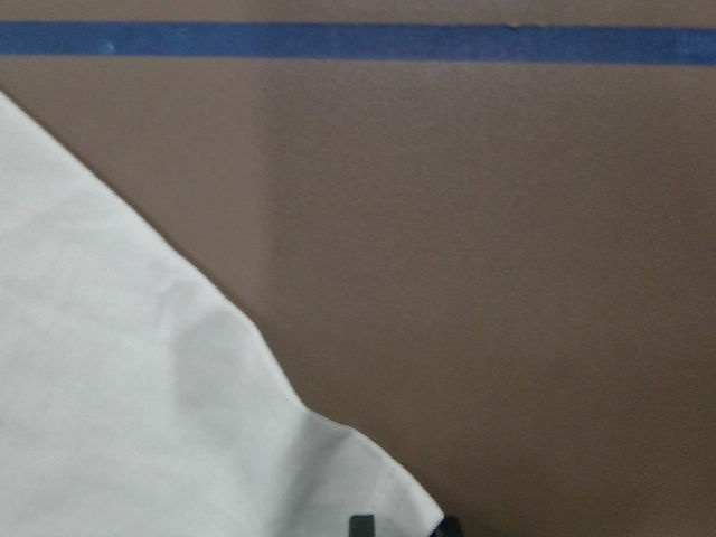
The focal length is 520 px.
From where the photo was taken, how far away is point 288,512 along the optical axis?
155 millimetres

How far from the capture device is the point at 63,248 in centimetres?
16.0

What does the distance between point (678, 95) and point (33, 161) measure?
0.625 feet

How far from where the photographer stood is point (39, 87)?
16.0 cm

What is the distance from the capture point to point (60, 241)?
0.524ft

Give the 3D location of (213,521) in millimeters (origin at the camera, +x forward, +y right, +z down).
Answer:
(158, -45, 78)

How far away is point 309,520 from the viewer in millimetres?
153

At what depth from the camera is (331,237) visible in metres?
0.155

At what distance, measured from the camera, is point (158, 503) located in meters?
0.160

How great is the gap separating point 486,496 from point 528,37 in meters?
0.134

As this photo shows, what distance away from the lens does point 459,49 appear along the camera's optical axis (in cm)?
14.8

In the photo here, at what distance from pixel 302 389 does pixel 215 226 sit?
0.057 m

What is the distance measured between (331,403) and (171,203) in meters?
0.078

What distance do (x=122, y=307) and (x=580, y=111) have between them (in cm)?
14.7

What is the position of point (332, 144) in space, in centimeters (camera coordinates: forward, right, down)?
(15.3, -0.8, -3.6)

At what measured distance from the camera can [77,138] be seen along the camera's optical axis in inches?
6.29

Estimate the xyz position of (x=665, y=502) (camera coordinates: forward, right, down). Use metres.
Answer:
(0.151, 0.089, 0.069)

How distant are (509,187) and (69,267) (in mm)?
135
